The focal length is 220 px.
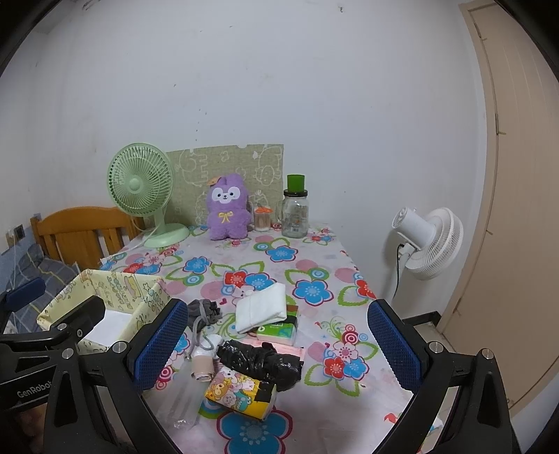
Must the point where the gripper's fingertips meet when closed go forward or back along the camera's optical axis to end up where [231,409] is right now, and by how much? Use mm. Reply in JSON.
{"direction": "forward", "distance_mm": 55}

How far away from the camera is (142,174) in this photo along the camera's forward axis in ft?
1.583

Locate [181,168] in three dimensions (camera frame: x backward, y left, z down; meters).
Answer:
(-0.697, 0.349, -0.257)

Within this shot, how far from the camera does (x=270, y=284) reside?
448mm

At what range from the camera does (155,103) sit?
0.582 metres

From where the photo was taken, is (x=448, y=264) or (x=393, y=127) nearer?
(x=448, y=264)

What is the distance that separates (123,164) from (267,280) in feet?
1.660

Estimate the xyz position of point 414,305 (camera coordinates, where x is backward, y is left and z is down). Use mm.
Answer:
(-1044, -806, 392)

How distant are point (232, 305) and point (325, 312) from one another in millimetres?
170

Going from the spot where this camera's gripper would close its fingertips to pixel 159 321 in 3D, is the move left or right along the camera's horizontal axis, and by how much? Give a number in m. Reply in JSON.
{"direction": "left", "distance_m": 0.055}

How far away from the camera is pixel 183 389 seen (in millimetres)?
214

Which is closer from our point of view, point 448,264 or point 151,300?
point 151,300

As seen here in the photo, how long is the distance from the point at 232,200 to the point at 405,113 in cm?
75.5

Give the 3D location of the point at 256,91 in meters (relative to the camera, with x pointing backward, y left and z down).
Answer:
(-0.607, 0.072, -0.503)

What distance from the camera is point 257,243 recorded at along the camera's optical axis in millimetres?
633

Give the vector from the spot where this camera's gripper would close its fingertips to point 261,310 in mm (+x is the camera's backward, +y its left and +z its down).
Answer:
(-183, 25, 71)

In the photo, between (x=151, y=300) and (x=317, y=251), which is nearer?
(x=151, y=300)

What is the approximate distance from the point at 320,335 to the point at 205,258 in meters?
0.361

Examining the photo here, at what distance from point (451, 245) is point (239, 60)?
95.0 cm

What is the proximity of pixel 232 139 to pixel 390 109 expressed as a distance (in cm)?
61.3

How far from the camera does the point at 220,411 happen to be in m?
0.192

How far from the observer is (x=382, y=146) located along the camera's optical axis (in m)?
0.697

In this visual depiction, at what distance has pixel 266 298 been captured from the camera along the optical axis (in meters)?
0.327

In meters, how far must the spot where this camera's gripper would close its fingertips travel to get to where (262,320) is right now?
0.193

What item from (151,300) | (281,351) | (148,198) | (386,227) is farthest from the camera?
(386,227)

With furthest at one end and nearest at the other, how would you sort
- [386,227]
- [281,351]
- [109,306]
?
[386,227], [109,306], [281,351]

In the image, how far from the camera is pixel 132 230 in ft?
2.379
